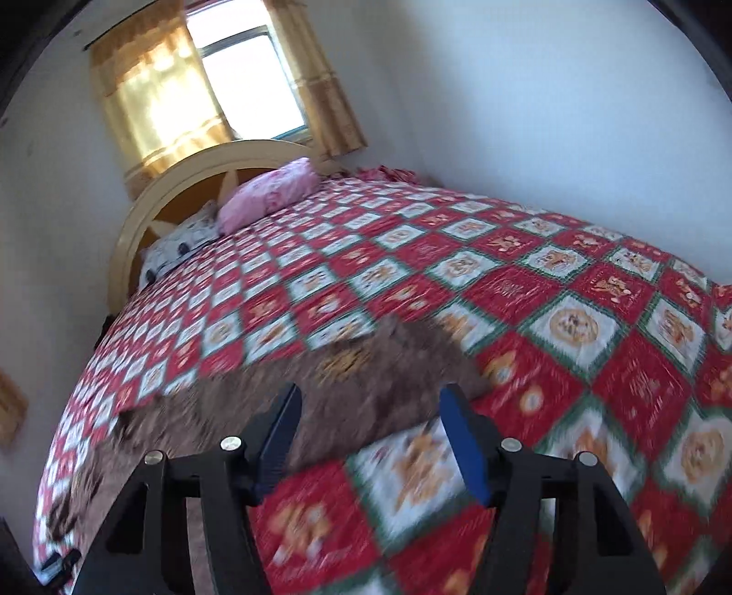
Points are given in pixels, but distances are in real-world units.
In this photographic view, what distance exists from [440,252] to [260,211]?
1.106m

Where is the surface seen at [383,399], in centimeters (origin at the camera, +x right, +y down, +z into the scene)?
(1.2, 7.0, 22.5)

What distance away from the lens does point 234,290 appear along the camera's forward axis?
23.94 inches

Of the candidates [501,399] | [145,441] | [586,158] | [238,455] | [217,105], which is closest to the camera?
[238,455]

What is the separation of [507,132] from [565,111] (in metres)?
0.394

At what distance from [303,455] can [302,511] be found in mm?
50

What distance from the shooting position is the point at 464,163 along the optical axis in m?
1.526

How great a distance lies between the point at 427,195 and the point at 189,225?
130.6 centimetres

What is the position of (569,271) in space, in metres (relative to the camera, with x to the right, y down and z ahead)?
(0.253, -0.054, 0.286)

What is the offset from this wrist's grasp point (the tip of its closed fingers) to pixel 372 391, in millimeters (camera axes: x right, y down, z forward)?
(2, 30, 106)

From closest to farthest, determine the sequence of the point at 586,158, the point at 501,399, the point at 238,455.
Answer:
the point at 238,455 < the point at 501,399 < the point at 586,158

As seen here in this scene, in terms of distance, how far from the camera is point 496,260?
36.4 centimetres

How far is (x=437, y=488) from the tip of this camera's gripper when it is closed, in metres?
0.097

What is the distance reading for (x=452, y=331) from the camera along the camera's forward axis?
0.281 m

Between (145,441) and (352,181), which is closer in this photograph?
(145,441)

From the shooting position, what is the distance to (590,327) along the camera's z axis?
8.21 inches

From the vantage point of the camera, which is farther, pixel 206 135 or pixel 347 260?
pixel 206 135

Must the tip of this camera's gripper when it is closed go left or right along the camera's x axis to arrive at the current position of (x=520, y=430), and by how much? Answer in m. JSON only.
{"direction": "right", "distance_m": 0.108}

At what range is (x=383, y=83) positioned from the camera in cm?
152.1

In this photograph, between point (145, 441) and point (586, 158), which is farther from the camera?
point (586, 158)

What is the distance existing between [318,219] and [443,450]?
0.795 meters

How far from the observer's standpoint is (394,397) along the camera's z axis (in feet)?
0.739

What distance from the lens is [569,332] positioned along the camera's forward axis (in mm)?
215

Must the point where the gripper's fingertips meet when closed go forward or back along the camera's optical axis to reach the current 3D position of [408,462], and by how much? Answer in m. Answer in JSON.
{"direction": "forward", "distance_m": 0.052}

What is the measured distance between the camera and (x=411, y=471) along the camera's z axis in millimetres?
175

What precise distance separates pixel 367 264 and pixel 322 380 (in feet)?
0.868

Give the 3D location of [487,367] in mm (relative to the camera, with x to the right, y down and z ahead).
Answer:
(102, 46, 225)
